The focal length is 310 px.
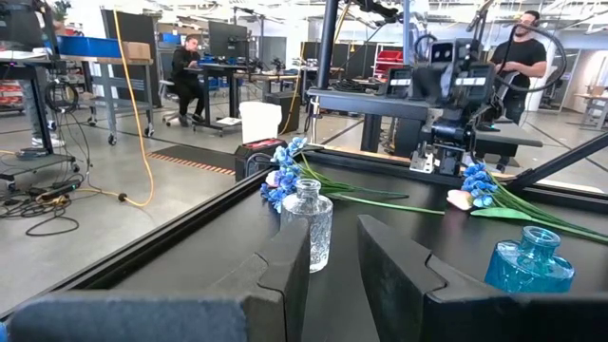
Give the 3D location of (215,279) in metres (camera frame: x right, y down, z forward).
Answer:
(-0.108, 0.125, 0.362)

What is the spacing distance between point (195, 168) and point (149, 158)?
62.9cm

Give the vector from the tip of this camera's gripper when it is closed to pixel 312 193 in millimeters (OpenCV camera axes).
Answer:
(-4, 4, 253)

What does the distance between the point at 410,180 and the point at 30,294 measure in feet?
5.763

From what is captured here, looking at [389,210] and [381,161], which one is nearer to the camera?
[389,210]

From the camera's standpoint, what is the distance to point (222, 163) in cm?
320.8

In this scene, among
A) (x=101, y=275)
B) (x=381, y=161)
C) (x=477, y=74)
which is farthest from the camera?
(x=381, y=161)

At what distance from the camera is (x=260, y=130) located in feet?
10.429

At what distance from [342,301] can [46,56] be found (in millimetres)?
3017

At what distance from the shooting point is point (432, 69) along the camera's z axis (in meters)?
0.515

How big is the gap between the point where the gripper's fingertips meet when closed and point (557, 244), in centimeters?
27.5

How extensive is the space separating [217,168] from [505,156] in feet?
8.383

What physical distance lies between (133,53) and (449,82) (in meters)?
3.859

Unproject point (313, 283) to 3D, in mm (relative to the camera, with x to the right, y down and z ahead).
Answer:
(8, 131, 366)

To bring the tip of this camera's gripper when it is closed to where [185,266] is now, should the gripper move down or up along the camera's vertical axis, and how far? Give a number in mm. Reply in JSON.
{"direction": "down", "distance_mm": 96}

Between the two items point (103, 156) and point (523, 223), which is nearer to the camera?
point (523, 223)

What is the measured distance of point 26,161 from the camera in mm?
2654

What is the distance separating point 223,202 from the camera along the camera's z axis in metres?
0.534

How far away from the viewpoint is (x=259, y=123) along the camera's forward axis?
124.24 inches

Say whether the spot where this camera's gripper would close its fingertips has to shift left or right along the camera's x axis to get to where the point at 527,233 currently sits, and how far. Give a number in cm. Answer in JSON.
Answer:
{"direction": "right", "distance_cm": 19.9}

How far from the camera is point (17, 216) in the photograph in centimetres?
204.2

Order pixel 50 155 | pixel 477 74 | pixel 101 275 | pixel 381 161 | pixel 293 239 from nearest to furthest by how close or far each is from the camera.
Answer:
pixel 293 239 → pixel 101 275 → pixel 477 74 → pixel 381 161 → pixel 50 155

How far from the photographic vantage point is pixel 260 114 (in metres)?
3.122

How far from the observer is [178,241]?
43.0cm

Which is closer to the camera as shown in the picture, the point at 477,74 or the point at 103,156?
the point at 477,74

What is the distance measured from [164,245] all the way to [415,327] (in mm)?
420

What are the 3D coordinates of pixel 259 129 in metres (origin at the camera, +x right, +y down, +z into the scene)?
(-0.485, -0.456, 3.181)
